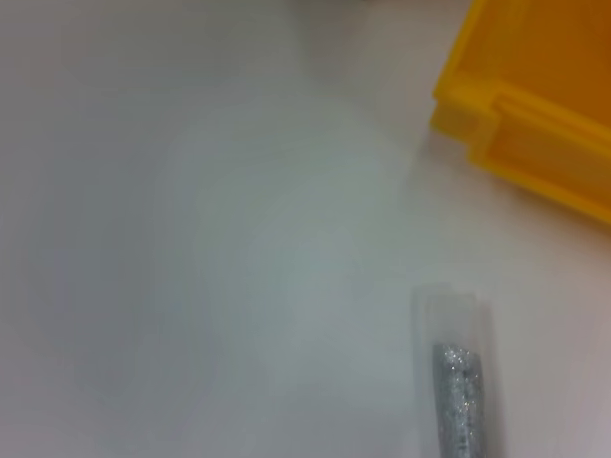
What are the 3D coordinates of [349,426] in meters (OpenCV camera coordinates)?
(0.014, 0.061, 0.188)

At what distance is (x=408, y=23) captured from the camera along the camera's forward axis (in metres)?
0.214

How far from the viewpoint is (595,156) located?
14.7 cm

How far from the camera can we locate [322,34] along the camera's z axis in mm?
214

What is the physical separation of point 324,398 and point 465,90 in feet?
0.336

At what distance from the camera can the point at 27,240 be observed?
20.3cm

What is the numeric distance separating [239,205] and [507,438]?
112 millimetres

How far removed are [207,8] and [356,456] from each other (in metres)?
0.159

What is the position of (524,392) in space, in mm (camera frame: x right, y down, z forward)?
(68, 51, 188)

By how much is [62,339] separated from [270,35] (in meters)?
0.124

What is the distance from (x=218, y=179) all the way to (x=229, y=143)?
1.3 centimetres

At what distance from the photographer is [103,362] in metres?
0.194

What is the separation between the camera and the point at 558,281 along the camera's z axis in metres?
0.195

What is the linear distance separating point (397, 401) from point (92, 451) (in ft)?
0.312

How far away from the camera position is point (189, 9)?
0.218 metres

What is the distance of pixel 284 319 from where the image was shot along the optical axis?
0.195m

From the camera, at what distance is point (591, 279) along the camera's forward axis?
195 millimetres

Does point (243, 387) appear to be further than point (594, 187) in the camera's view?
Yes

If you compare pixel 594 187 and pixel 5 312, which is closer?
pixel 594 187

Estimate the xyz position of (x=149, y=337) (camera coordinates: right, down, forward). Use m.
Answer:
(-0.050, 0.035, 0.195)
